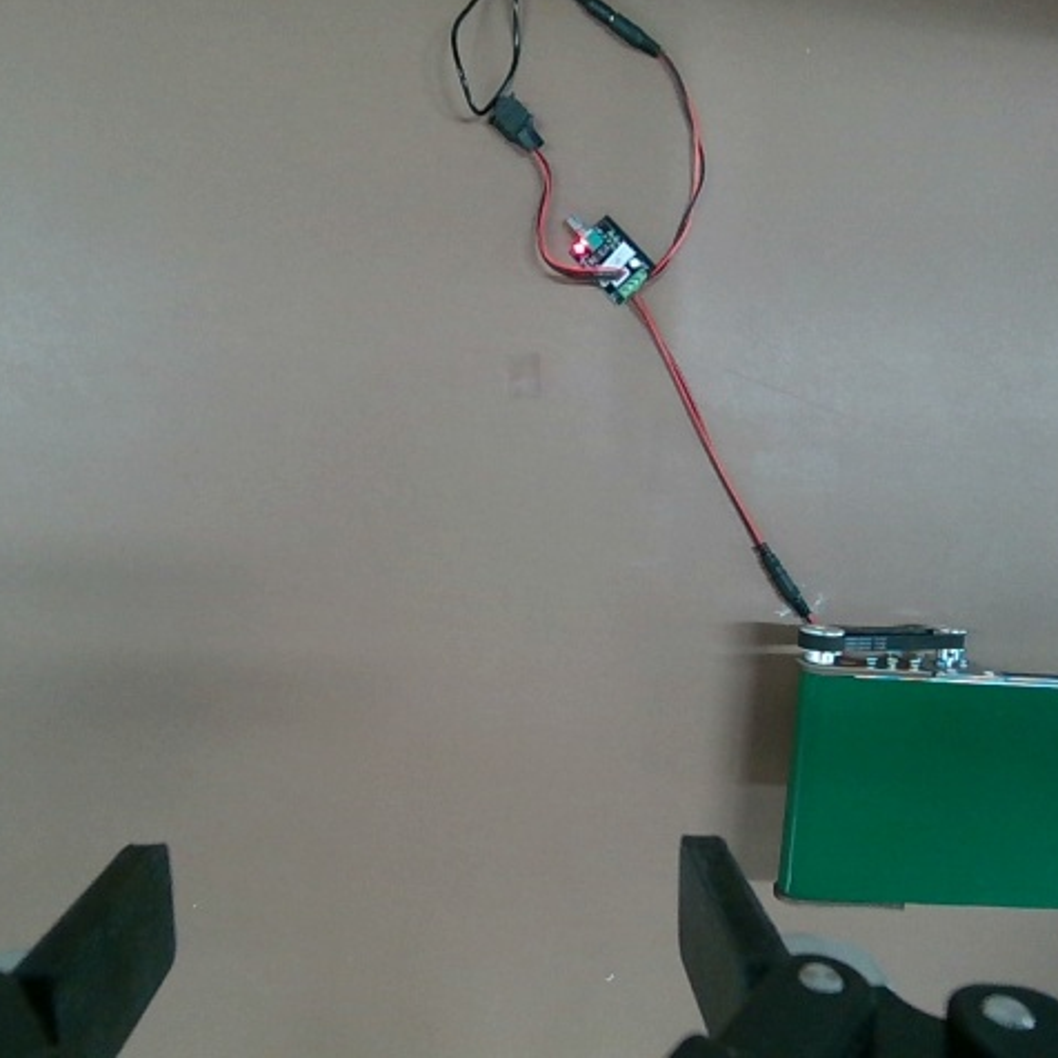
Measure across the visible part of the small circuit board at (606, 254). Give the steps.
True size ≈ 6.5 cm
Edge pixels: (570, 218), (639, 288)
Size in pixels = sqrt((639 - 570)^2 + (288 - 218)^2) = 98 px
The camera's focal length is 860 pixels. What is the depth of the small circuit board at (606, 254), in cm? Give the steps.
Depth = focal length * true size / size in pixels = 860 * 6.5 / 98 = 57.0 cm
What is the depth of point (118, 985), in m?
0.128
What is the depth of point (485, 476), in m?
0.586
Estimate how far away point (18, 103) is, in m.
0.551
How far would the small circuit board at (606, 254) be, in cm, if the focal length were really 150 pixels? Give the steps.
Depth = focal length * true size / size in pixels = 150 * 6.5 / 98 = 9.9 cm
